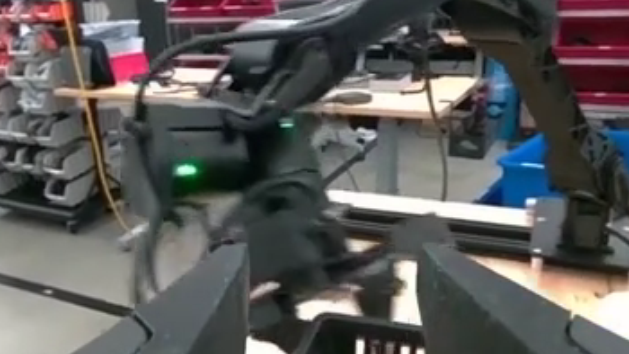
**Question:** the depth at the surface at 87,61 in centimeters? A rough figure will do. Answer in a sentence.
**Answer:** The depth is 257 cm.

**Question:** From this vantage point, how far off is the surface at 460,96 in centimeters? A rough figure will do. Tell me briefly.
**Answer:** Approximately 217 cm.

**Question:** Which is the closer of the two, the surface at 193,295 or the surface at 126,97? Answer in a sentence.
**Answer:** The surface at 193,295 sits closer.

**Question:** Hey, which is nearer the camera, the surface at 516,234 or the surface at 451,288? Tell me briefly.
**Answer:** The surface at 451,288, it seems.

